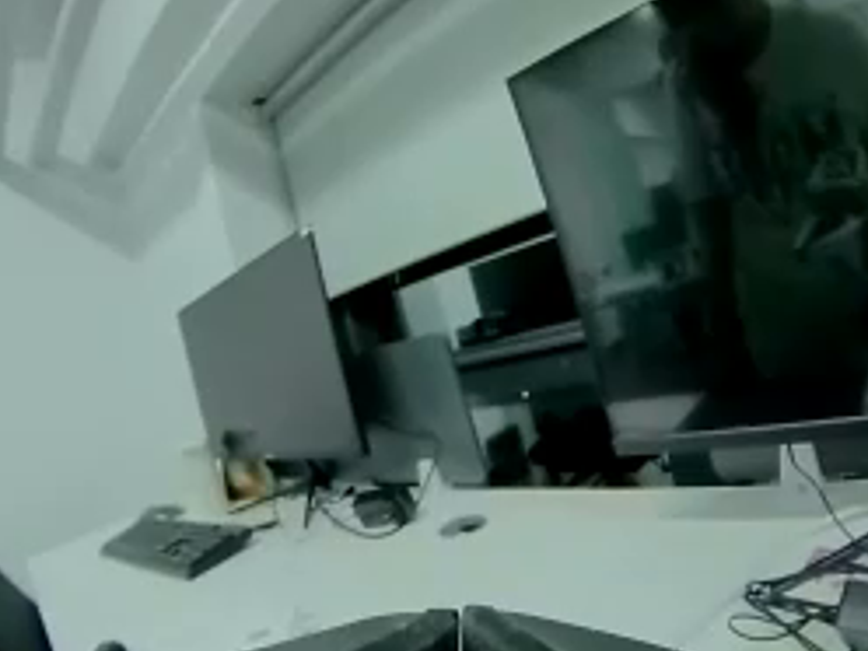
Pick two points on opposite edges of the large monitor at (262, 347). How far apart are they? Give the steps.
True size ~ 35.6 cm
Opposite edges: (242, 267), (291, 461)
Apparent size = sqrt((291 - 242)**2 + (461 - 267)**2) = 200 px
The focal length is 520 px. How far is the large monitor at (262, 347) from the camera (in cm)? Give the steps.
Depth = focal length * true size / apparent size = 520 * 35.6 / 200 = 92.6 cm
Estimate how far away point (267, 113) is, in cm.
132.0
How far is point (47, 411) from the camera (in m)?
1.42
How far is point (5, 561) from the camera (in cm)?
124.1
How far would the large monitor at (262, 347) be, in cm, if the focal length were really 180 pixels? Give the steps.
Depth = focal length * true size / apparent size = 180 * 35.6 / 200 = 32.0 cm
